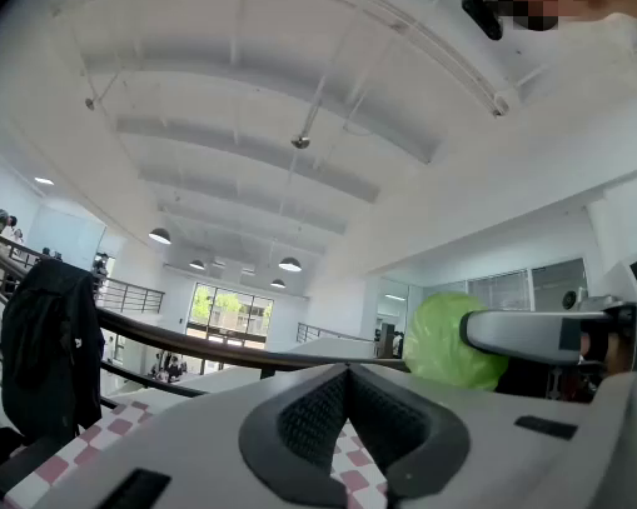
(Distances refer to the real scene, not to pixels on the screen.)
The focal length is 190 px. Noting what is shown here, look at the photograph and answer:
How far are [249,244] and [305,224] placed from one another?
228.9cm

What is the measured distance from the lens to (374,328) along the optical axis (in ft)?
11.723

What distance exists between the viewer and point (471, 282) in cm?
309.6

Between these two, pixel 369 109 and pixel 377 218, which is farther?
pixel 377 218

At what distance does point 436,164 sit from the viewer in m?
2.196

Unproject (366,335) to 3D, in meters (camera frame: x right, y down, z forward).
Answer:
(0.937, 1.645, 3.499)

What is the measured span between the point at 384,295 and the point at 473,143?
325.4cm

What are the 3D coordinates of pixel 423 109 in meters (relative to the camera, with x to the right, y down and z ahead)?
(1.228, -1.863, 1.851)

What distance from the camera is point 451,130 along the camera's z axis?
6.356 ft

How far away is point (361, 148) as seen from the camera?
107.22 inches

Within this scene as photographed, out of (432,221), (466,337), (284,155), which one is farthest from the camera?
(284,155)

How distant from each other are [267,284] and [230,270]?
1328mm

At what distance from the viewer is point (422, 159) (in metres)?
2.313

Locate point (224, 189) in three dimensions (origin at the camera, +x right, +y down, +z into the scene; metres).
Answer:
(-2.215, -1.541, 4.255)

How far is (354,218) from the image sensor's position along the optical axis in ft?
14.327

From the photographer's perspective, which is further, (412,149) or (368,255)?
(368,255)

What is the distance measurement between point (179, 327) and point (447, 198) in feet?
26.332

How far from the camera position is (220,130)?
9.427 feet

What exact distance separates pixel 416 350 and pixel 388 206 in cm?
335.6

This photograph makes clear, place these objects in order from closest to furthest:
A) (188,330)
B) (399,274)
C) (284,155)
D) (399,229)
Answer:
(399,229) < (284,155) < (399,274) < (188,330)

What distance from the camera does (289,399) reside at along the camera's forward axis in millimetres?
64

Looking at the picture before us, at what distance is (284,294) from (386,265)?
4.404 metres

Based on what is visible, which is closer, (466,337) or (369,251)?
(466,337)
